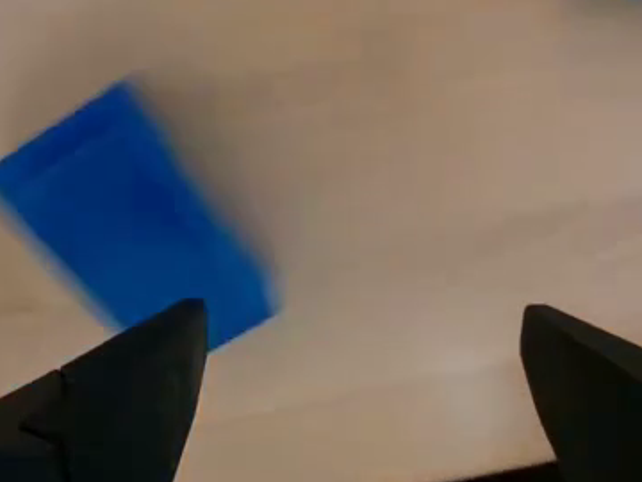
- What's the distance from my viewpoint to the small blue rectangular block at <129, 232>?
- 0.126 m.
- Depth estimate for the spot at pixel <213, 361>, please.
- 0.167 m.
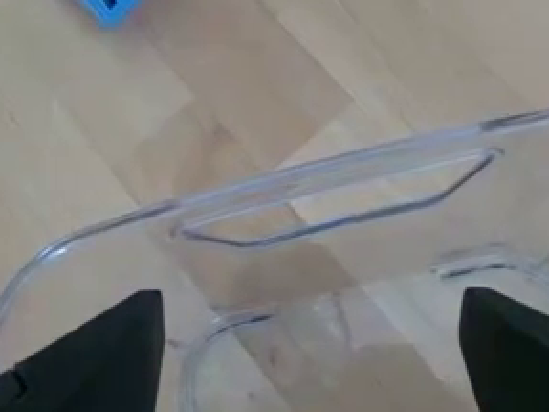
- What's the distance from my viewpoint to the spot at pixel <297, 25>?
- 0.265 m.
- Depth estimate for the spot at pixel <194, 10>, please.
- 0.275 m.
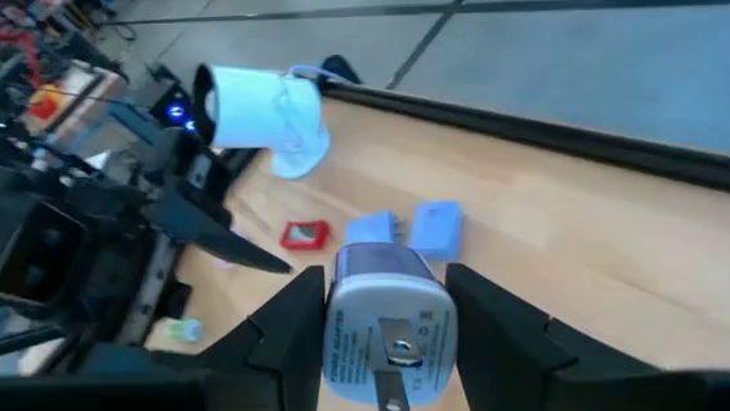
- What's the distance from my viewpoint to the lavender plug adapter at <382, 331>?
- 0.089 m.
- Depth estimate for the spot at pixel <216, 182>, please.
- 0.281 m.
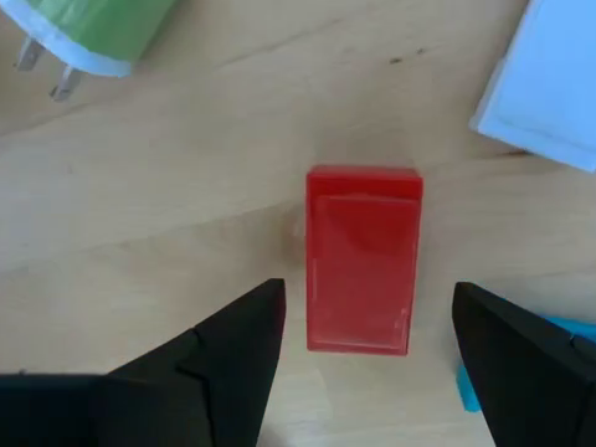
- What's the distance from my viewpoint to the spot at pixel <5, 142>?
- 0.149 m.
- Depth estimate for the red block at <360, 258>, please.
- 0.112 m.
